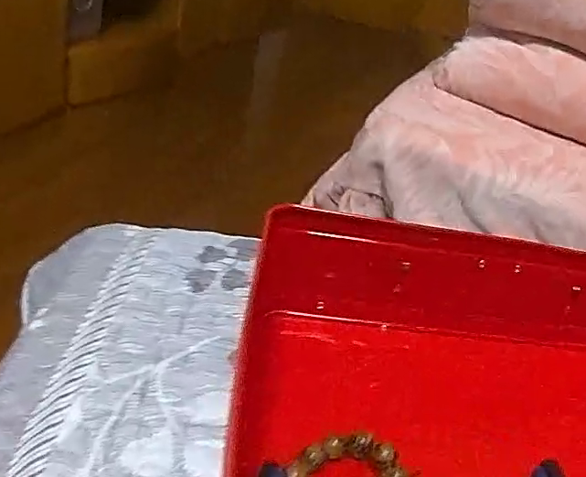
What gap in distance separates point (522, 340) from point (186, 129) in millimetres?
1540

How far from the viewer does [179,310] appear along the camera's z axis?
0.295m

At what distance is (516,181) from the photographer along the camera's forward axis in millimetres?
678

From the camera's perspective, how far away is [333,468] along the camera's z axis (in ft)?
0.718

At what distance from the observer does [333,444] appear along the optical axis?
0.714 feet

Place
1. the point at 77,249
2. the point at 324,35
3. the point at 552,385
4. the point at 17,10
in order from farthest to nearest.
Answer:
the point at 324,35
the point at 17,10
the point at 77,249
the point at 552,385

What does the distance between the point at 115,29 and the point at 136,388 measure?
189.6 centimetres

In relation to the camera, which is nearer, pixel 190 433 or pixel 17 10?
pixel 190 433

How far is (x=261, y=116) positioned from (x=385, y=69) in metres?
1.012

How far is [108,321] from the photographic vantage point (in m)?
0.281

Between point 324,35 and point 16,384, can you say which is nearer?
point 16,384

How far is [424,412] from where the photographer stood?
10.00 inches

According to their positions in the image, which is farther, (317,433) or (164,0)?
(164,0)

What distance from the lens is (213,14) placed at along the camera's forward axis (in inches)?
88.47

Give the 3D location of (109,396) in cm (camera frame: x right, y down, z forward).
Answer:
(-8.6, 6.8, 23.9)

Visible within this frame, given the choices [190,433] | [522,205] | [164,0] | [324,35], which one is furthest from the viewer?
[324,35]

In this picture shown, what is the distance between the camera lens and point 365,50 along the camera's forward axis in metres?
2.919

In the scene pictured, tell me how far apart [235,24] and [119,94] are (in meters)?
0.820

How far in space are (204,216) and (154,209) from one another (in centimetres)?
12.6

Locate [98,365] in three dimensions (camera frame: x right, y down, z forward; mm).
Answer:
(-95, 57, 255)

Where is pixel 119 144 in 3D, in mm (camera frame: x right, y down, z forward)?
(-512, -282, 1580)

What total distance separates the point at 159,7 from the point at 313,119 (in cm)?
78.0

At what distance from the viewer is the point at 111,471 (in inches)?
8.15
